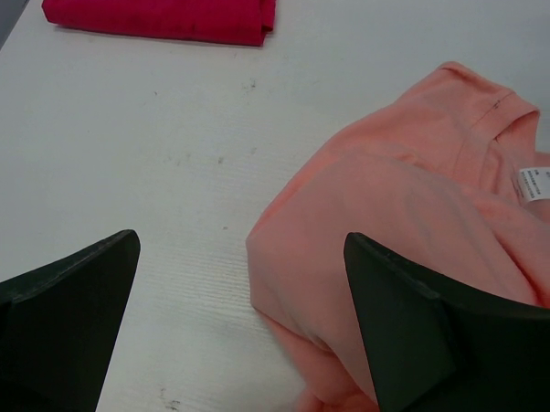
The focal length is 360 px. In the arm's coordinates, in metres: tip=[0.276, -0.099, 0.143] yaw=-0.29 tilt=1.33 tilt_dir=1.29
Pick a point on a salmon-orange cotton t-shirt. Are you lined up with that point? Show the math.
Salmon-orange cotton t-shirt: pixel (418, 176)
Spot straight below the gripper: (251, 289)
Error right in the picture ≈ 0.093 m
Error up in the picture ≈ 0.044 m
Picture right, in the arm's axes = (cos(yaw), sin(yaw)) = (cos(-0.29), sin(-0.29)) = (0.958, -0.286)
Picture up, in the arm's axes = (-sin(yaw), cos(yaw)) = (0.286, 0.958)
Move = error right * picture right + error up * picture up = 0.093 * (0.958, -0.286) + 0.044 * (0.286, 0.958) = (0.102, 0.016) m
Goal = tip + move = (0.276, -0.099) + (0.102, 0.016) = (0.378, -0.083) m
Length of the move = sqrt(0.102^2 + 0.016^2) = 0.103 m
Lined up (within 0.02 m)? 0.103 >= 0.02, so no
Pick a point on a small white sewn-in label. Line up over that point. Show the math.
Small white sewn-in label: pixel (533, 179)
Spot straight below the gripper: (251, 289)
Error right in the picture ≈ 0.194 m
Error up in the picture ≈ 0.067 m
Picture right, in the arm's axes = (cos(yaw), sin(yaw)) = (cos(-0.29), sin(-0.29)) = (0.958, -0.286)
Picture up, in the arm's axes = (-sin(yaw), cos(yaw)) = (0.286, 0.958)
Move = error right * picture right + error up * picture up = 0.194 * (0.958, -0.286) + 0.067 * (0.286, 0.958) = (0.205, 0.009) m
Goal = tip + move = (0.276, -0.099) + (0.205, 0.009) = (0.481, -0.090) m
Length of the move = sqrt(0.205^2 + 0.009^2) = 0.205 m
Lined up before the move (within 0.02 m)? 0.205 >= 0.02, so no
